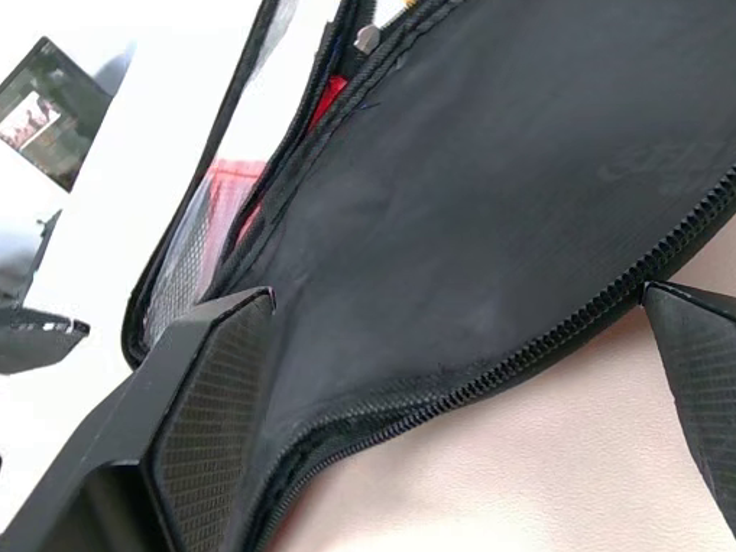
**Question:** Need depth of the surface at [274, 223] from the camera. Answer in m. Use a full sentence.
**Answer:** Seen from the camera, the surface at [274, 223] lies at a depth of 0.243 meters.

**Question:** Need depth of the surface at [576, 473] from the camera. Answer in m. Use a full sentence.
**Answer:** Seen from the camera, the surface at [576, 473] lies at a depth of 0.121 meters.

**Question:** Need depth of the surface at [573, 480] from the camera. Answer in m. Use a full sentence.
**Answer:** Seen from the camera, the surface at [573, 480] lies at a depth of 0.121 meters.

